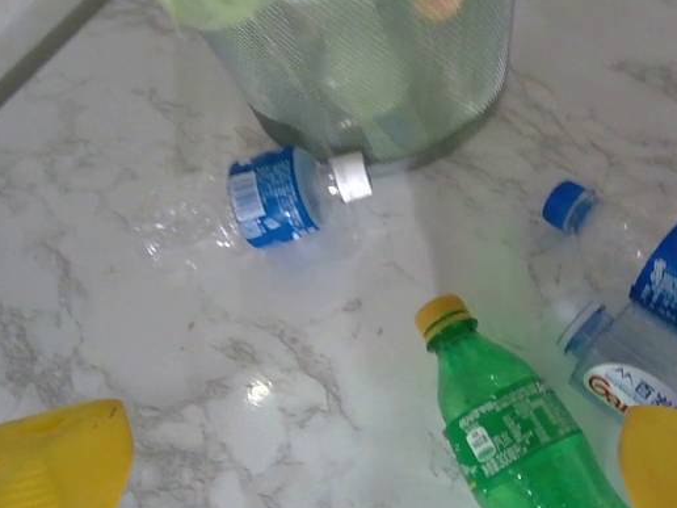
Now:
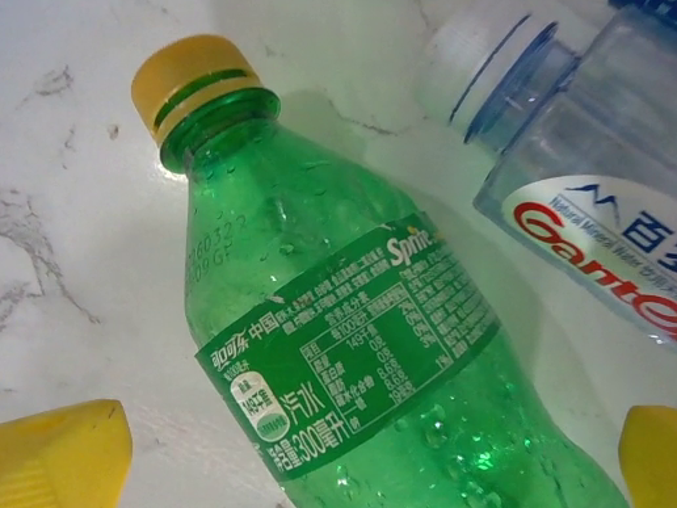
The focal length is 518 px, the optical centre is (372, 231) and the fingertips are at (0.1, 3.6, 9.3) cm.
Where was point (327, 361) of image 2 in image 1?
[513, 423]
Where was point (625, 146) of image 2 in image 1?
[633, 354]
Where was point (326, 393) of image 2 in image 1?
[513, 436]
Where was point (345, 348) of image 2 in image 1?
[521, 419]
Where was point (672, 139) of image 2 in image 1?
[654, 354]
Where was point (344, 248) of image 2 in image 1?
[520, 380]
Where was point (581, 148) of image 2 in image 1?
[615, 354]
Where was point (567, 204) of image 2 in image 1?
[611, 376]
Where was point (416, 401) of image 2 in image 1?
[550, 444]
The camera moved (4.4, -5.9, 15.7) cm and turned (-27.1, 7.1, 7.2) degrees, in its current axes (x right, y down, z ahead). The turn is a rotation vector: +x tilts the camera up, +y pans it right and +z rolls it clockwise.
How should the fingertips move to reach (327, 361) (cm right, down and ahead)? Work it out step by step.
Match in image 1: (513, 423)
Lens distortion: small
With the camera's turn undone = (513, 423) rotated by (27.1, -7.1, -7.2) degrees = (446, 155)
Shift in y = 155 - 361 = -206 px
Pixels from centre = 155 - 231 = -76 px
Depth = (focal length · move down - pixels from centre · move ahead) / shift = (518 · (-5.9) - (-76) · 15.7) / (-206) = (-3056.2 - (-1193.2)) / (-206) = -1863 / (-206) = 9.0 cm
Right of the camera = (x - centre x) · depth / focal length = (327 - 372) · 9.0 / 518 = -0.8 cm
Down from the camera = (y - centre y) · depth / focal length = (361 - 231) · 9.0 / 518 = 2.3 cm
Offset = (right, down, depth) - fingertips = (-0.8, 2.3, 9.0) - (0.1, 3.6, 9.3) = (-0.9, -1.3, -0.3) cm
Would the fingertips close on that exact spot? maybe
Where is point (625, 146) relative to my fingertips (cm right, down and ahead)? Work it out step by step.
Match in image 1: (633, 354)
Lens distortion: small
With the camera's turn undone = (633, 354) rotated by (27.1, -7.1, -7.2) degrees = (557, 76)
Shift in y = 76 - 146 = -70 px
Pixels from centre = 76 - 231 = -155 px
Depth = (focal length · move down - pixels from centre · move ahead) / shift = (518 · (-5.9) - (-155) · 15.7) / (-70) = (-3056.2 - (-2433.5)) / (-70) = -622.7 / (-70) = 8.9 cm
Right of the camera = (x - centre x) · depth / focal length = (625 - 372) · 8.9 / 518 = 4.3 cm
Down from the camera = (y - centre y) · depth / focal length = (146 - 231) · 8.9 / 518 = -1.5 cm
Offset = (right, down, depth) - fingertips = (4.3, -1.5, 8.9) - (0.1, 3.6, 9.3) = (4.2, -5.1, -0.4) cm
Would the fingertips close on that exact spot? no
